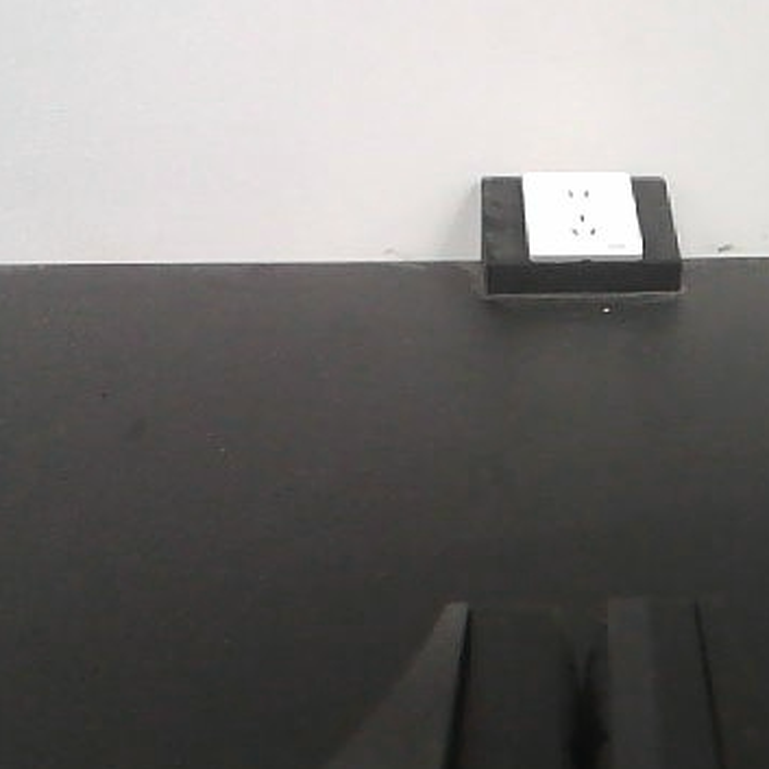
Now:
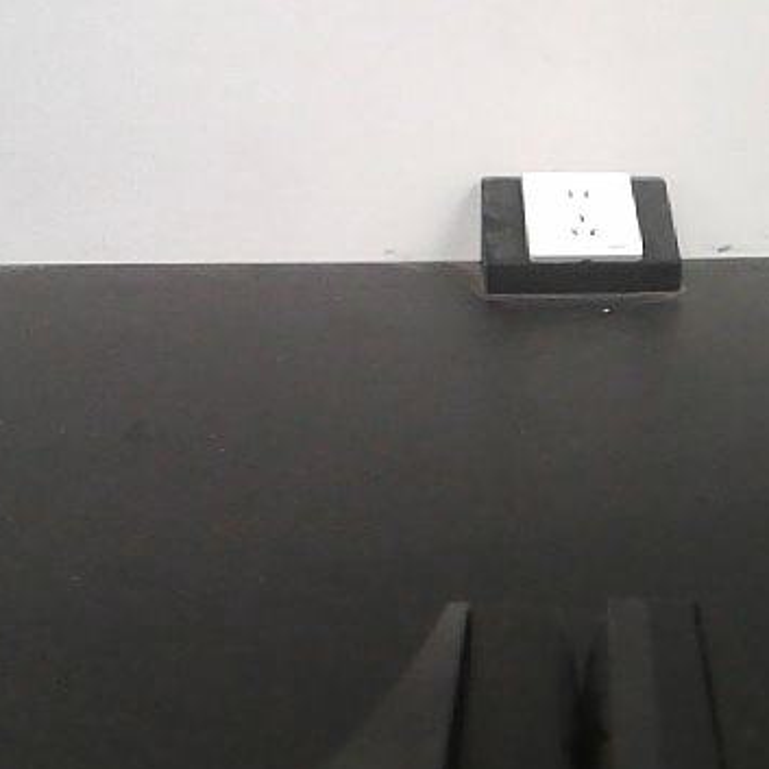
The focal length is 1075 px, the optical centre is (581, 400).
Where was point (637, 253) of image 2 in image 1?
[637, 253]
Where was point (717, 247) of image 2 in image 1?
[718, 246]
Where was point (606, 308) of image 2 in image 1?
[606, 307]
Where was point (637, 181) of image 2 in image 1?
[637, 181]
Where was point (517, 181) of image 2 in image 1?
[517, 181]
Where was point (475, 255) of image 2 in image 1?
[476, 255]
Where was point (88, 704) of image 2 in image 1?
[89, 706]
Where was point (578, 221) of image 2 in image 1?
[578, 220]
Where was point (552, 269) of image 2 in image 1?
[552, 268]
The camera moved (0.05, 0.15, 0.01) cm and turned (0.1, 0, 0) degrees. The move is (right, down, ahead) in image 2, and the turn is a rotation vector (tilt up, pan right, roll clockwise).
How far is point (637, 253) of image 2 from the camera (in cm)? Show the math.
Match in image 1: (637, 253)
Lens distortion: small
Corrected for the turn = (637, 253) rotated by (-0.1, 0, 0) degrees = (637, 255)
Disparity in y = 255 - 253 = 2 px, too small to triangulate
Depth: about 79.6 cm
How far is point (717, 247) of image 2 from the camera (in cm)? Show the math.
Match in image 1: (718, 246)
Lens distortion: small
Corrected for the turn = (718, 246) rotated by (-0.1, 0, 0) degrees = (718, 248)
Disparity in x = 718 - 717 = 1 px, too small to triangulate
Depth: about 89.4 cm
